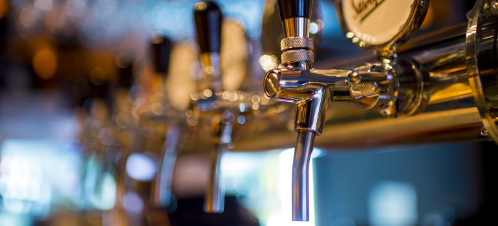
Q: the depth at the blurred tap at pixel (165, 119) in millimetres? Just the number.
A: 751
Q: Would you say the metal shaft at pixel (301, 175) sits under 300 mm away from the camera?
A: No
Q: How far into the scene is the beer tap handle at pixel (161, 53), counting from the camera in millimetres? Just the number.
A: 798
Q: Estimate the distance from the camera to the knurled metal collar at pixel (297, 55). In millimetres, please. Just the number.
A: 494
